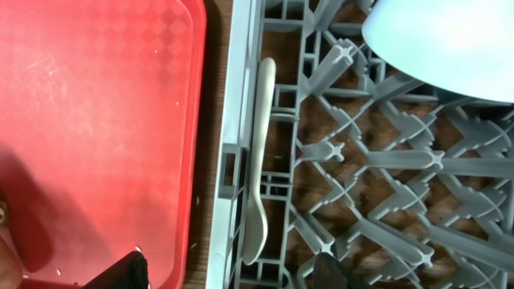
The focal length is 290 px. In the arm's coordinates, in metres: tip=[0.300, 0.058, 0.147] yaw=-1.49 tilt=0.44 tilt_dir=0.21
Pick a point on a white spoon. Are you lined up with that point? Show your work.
White spoon: pixel (256, 218)
Where the gripper would land: (235, 227)
Offset right in the picture ≈ 0.012 m
Offset up in the picture ≈ -0.009 m (measured parallel to the ground, though from here the point appears above the landing spot)
Picture right, in the arm's axes = (cos(yaw), sin(yaw)) = (cos(-1.49), sin(-1.49)) = (0.081, -0.997)
Picture up, in the arm's axes = (-sin(yaw), cos(yaw)) = (0.997, 0.081)
Move = offset right × picture right + offset up × picture up = 0.012 × (0.081, -0.997) + (-0.009) × (0.997, 0.081) = (-0.008, -0.013) m
New position = tip + move = (0.300, 0.058) + (-0.008, -0.013) = (0.292, 0.045) m
Length of the move = √((-0.008)² + (-0.013)²) = 0.015 m
Lined up (within 0.02 m)? 0.015 < 0.02, so yes
